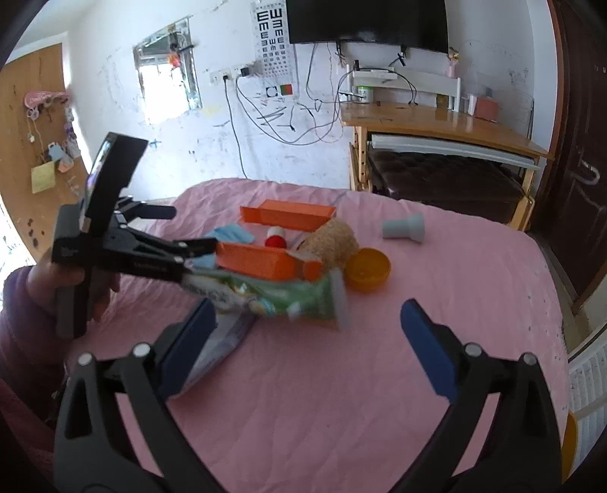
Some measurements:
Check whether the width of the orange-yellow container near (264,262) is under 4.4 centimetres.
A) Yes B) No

A)

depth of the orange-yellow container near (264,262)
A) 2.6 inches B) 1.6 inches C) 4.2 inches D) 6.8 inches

D)

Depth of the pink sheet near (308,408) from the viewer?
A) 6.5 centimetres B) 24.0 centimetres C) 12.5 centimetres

C)

